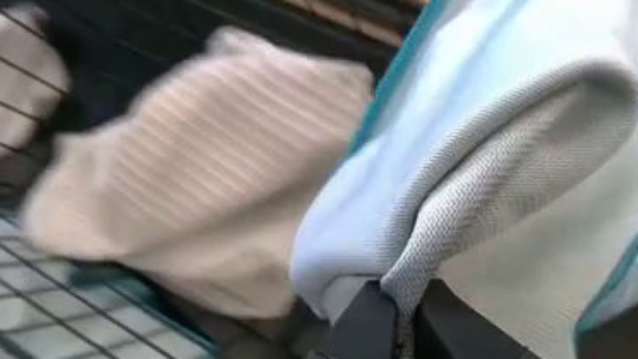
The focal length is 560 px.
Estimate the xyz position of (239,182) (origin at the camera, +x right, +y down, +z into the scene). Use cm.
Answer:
(-4.3, 0.2, 31.4)

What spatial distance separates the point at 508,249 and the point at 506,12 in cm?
4.5

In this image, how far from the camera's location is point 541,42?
97mm

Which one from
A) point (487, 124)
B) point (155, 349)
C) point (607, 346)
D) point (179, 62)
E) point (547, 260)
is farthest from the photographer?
point (179, 62)

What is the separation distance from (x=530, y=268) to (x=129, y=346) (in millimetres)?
309

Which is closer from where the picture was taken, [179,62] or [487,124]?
[487,124]

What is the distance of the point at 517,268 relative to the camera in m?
0.111

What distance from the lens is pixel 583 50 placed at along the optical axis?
0.304 feet

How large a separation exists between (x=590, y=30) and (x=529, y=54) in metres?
0.012

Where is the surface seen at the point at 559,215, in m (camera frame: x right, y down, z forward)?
(0.049, 0.007, 0.110)

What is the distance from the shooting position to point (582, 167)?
0.330ft

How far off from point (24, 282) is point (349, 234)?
0.347m

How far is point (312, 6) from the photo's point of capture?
386 millimetres

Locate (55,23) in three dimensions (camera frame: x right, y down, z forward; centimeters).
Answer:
(-19.4, -11.5, 43.6)

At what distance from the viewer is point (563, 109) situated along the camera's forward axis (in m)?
0.095

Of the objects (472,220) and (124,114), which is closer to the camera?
(472,220)

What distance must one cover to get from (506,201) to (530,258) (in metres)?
0.019

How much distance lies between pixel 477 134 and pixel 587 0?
34 mm

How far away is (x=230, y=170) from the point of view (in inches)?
12.37

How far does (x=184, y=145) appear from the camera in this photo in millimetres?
316

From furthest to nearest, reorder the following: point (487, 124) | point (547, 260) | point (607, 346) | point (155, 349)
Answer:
point (155, 349)
point (607, 346)
point (547, 260)
point (487, 124)

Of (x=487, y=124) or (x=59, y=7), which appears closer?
(x=487, y=124)

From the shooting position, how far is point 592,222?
11.3 cm
